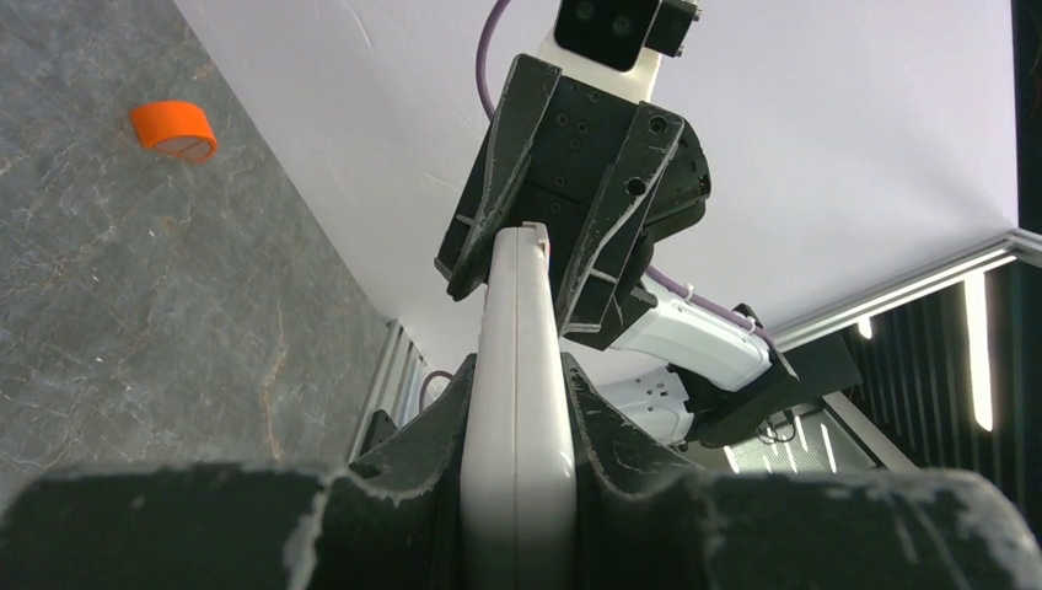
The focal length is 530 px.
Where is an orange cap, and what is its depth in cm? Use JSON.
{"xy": [172, 129], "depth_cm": 44.1}
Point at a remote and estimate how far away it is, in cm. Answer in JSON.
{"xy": [516, 406], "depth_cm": 8.6}
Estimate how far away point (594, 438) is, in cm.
8.6
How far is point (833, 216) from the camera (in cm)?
78.4
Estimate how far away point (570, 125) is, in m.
0.240
